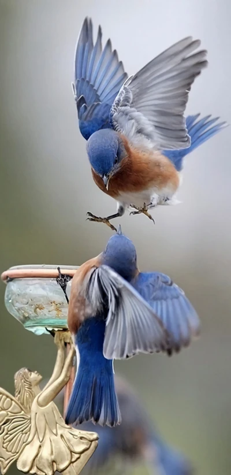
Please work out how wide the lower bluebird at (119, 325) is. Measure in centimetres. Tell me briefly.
I'd put it at 9.9 centimetres.
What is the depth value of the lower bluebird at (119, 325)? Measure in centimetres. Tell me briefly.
Roughly 56.2 centimetres.
